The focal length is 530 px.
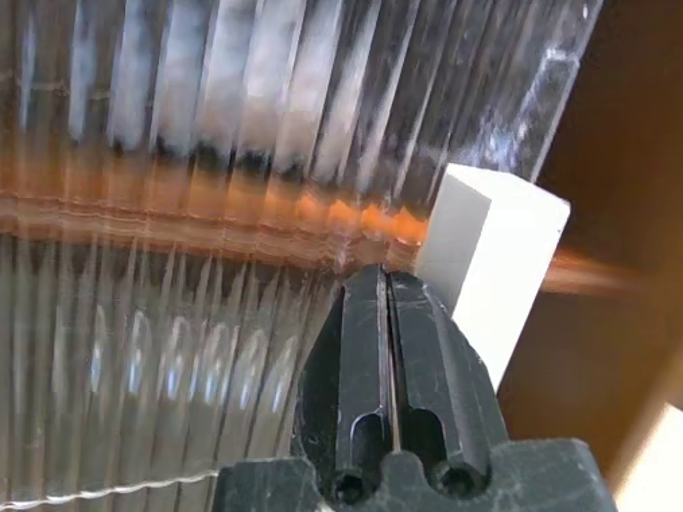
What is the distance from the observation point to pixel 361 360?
76mm

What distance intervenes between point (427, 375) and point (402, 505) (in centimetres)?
1.9

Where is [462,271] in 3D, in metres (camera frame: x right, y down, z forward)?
(0.022, 0.003, 0.098)

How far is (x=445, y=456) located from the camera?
0.06 meters

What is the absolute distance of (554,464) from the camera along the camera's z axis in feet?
0.20

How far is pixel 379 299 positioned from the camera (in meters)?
0.09

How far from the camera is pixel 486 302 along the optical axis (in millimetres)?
100

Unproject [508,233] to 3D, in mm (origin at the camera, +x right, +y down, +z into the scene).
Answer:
(30, -4, 97)

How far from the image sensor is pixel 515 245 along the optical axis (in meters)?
0.10

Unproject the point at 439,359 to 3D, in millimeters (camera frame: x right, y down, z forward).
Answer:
(14, 15, 76)

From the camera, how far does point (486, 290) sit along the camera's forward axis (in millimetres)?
99

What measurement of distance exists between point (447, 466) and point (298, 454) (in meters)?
0.02

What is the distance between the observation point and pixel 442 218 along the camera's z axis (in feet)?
0.35

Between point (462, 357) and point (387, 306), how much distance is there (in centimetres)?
1.7

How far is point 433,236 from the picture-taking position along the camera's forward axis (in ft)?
0.36
